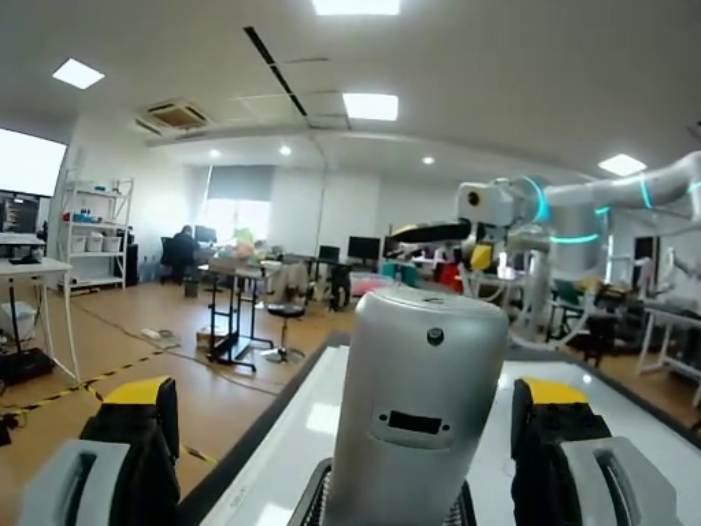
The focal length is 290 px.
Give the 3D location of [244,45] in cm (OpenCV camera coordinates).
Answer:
(-91.1, -186.1, 184.9)

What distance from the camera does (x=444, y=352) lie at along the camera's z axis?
6.8 centimetres

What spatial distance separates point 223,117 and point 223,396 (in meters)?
3.49

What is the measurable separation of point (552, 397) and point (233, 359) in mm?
2382

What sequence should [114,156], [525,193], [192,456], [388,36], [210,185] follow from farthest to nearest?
[210,185] > [114,156] > [388,36] > [192,456] > [525,193]

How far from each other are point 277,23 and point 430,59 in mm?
1293

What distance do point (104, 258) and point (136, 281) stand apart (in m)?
0.73

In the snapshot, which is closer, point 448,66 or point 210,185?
point 448,66

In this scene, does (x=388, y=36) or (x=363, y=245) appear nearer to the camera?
(x=388, y=36)

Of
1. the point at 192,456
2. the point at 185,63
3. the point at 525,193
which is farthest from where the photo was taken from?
the point at 185,63

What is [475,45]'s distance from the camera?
163.2 cm

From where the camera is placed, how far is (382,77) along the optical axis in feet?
7.72

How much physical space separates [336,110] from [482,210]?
3315 mm

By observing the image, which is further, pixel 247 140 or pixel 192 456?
pixel 247 140

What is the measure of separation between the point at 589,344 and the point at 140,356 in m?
3.58

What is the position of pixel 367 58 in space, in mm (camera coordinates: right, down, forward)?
(152, -1784, 2070)

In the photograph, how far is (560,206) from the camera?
410mm

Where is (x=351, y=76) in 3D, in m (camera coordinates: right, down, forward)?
(0.009, -1.806, 2.387)

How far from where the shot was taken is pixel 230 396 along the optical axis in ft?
5.21

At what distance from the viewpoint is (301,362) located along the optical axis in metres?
2.34

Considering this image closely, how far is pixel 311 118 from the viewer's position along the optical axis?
342.7 cm

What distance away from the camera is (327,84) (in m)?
2.57

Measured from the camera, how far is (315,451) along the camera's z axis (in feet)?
0.83
